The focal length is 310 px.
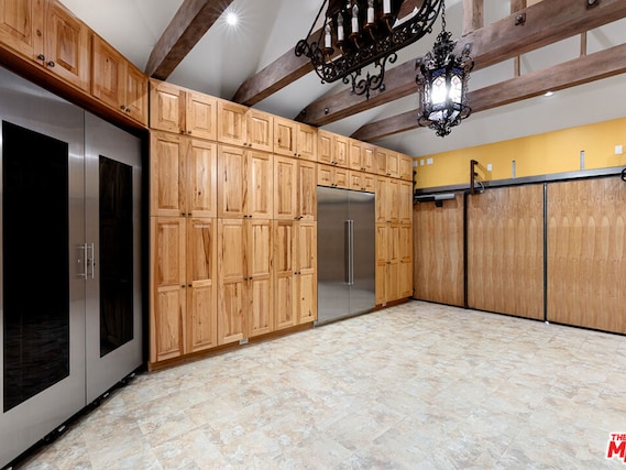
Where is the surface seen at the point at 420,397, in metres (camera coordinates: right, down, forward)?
(0.87, 1.32, 2.51)

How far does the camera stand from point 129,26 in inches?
105

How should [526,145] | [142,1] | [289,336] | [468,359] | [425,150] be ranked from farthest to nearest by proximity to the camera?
[425,150] → [526,145] → [289,336] → [468,359] → [142,1]

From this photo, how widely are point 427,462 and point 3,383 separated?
7.93 ft

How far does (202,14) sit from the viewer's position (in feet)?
7.09

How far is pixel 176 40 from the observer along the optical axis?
2431 mm

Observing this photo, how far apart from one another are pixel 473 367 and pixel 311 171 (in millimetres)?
2963

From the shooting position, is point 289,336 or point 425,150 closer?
point 289,336

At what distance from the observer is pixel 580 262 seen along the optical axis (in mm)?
4336

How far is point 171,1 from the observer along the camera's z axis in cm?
260

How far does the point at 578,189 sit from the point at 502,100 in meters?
1.75

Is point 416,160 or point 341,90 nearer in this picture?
point 341,90

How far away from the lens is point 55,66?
1917 mm

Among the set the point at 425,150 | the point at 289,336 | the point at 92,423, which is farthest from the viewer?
the point at 425,150

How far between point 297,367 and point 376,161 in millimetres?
3550

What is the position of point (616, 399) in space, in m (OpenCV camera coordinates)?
(2.40, 1.30, 2.49)

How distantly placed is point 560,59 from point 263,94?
142 inches

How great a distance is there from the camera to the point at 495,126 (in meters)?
4.98

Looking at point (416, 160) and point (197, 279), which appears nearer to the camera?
point (197, 279)

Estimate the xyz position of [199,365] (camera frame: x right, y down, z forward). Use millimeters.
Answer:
(-1151, 1325, 3092)

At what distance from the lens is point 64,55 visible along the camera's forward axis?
1984 mm

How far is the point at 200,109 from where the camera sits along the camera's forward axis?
3216 millimetres

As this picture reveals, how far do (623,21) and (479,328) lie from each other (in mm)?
3788
